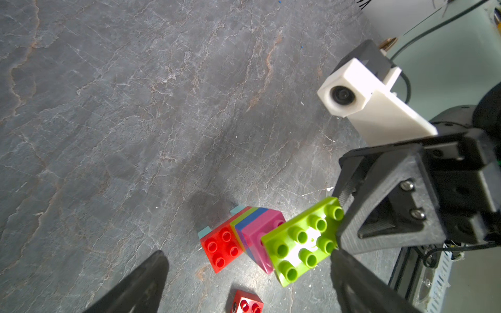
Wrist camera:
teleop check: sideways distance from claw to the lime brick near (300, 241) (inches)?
Right by 1.4 in.
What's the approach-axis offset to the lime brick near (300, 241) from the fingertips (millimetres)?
19 mm.
